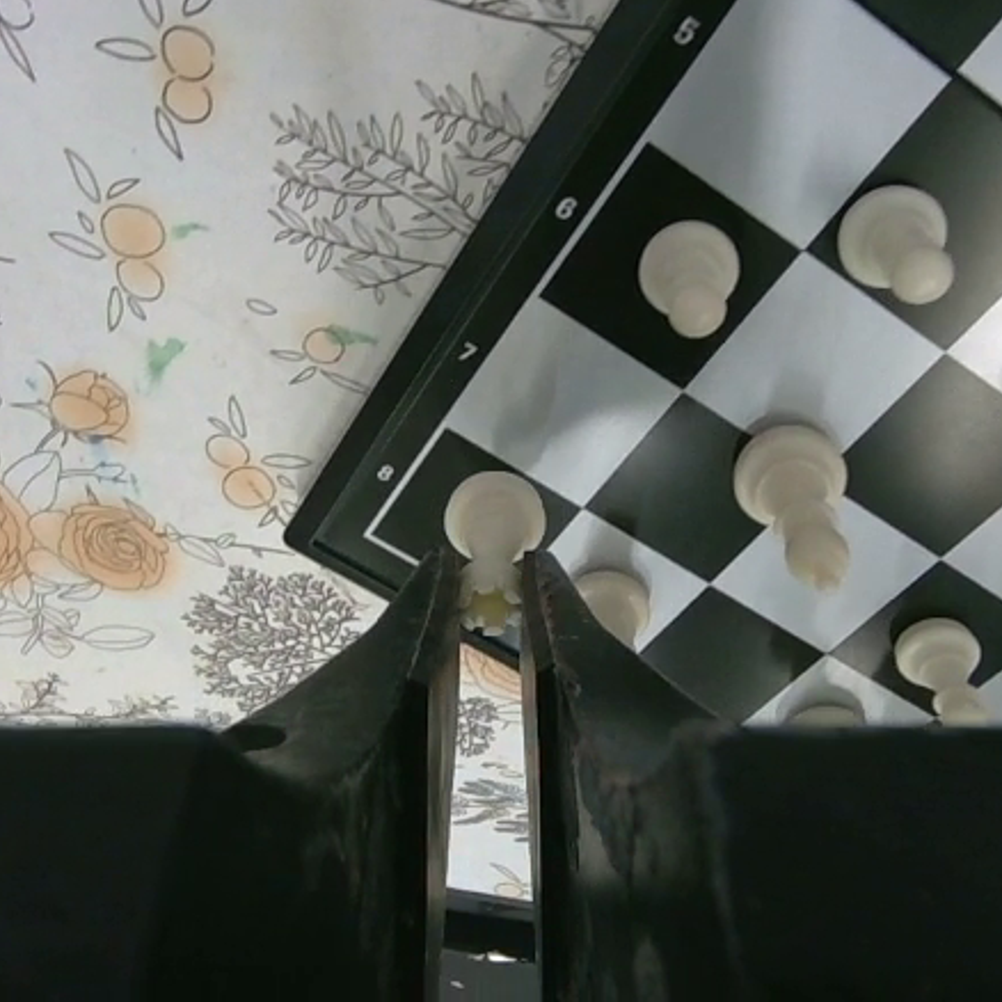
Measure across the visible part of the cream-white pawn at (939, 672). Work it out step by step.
Physical size ≈ 1.3 cm
Opposite edges: (904, 676), (974, 669)
Size in the image = sqrt((974 - 904)^2 + (676 - 669)^2) = 70 px
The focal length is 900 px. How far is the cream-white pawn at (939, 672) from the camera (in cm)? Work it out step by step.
Distance from the camera = focal length * physical size / size in the image = 900 * 1.3 / 70 = 16.7 cm
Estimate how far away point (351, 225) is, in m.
0.17
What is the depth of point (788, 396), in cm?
16.0
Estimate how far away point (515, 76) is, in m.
0.15
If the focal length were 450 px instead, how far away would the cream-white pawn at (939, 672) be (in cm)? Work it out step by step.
Distance from the camera = focal length * physical size / size in the image = 450 * 1.3 / 70 = 8.4 cm
